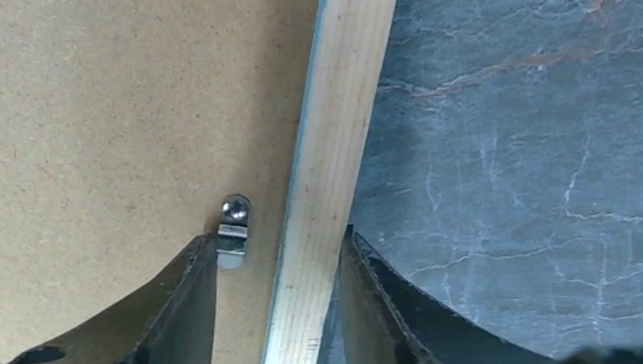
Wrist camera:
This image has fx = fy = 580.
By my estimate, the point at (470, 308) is 18 cm from the camera.
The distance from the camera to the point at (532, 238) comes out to 17 cm.
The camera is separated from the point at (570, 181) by 16 cm.
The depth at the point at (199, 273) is 11 cm.
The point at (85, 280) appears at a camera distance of 16 cm.
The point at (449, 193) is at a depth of 16 cm.
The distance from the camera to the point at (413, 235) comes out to 17 cm.
